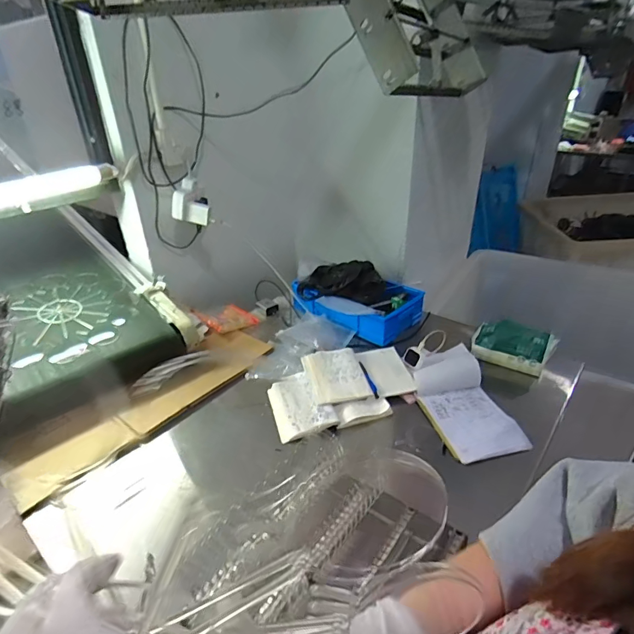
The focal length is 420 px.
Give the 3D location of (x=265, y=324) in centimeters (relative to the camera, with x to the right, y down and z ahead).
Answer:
(-14.8, 2.1, 120.0)

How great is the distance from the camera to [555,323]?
6.174ft

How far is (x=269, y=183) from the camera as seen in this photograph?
1.382 meters

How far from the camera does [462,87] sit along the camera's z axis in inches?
31.89

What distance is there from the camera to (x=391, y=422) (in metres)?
0.843

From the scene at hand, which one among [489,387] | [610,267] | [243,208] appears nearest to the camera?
[489,387]

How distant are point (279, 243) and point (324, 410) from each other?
883mm

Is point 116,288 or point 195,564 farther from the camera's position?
point 116,288

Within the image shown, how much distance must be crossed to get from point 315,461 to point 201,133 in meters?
0.933

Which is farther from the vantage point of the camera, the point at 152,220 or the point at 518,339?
the point at 152,220

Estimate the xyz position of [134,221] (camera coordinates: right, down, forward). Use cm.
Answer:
(-50.5, -26.4, 116.3)

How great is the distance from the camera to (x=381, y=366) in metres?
0.986

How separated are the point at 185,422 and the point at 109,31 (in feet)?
2.849

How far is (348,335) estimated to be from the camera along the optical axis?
3.673 ft

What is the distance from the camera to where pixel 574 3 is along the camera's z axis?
4.228ft

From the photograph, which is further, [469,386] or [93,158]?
[93,158]

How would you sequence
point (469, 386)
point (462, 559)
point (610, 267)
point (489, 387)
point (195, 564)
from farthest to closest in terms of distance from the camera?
point (610, 267) → point (489, 387) → point (469, 386) → point (195, 564) → point (462, 559)

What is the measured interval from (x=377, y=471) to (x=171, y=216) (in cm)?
83.9

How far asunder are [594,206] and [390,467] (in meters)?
2.252

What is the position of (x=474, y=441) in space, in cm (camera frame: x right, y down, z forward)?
(29.5, 23.4, 78.6)

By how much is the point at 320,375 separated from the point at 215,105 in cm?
79.6

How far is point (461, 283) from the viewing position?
1.928 meters

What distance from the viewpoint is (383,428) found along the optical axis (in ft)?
2.714
